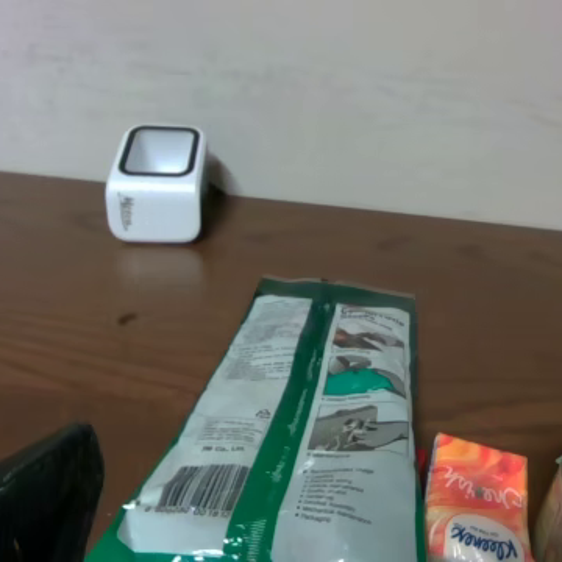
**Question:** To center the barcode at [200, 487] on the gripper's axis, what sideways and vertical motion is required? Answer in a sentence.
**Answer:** Shift it 6.9 cm to the left and 11.5 cm down.

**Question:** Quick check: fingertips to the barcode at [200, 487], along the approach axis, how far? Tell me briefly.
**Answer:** About 10.1 cm along the axis.

